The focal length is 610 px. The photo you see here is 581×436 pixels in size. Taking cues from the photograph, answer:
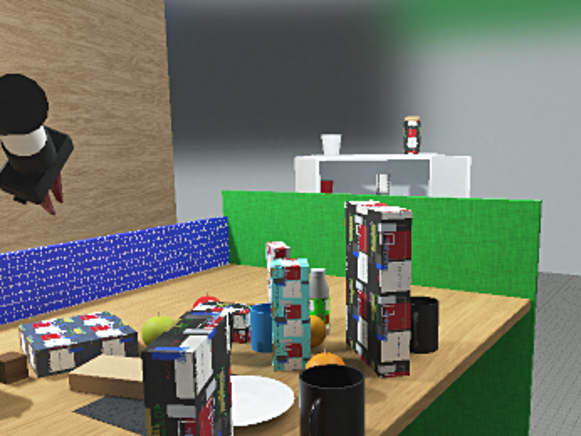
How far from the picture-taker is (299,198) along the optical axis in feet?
6.274

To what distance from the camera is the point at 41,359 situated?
1.087 metres

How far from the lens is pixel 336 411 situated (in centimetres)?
78.4

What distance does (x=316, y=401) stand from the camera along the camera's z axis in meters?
0.769

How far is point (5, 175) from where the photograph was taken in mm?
806

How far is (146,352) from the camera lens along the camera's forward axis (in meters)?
0.620

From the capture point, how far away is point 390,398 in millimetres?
964
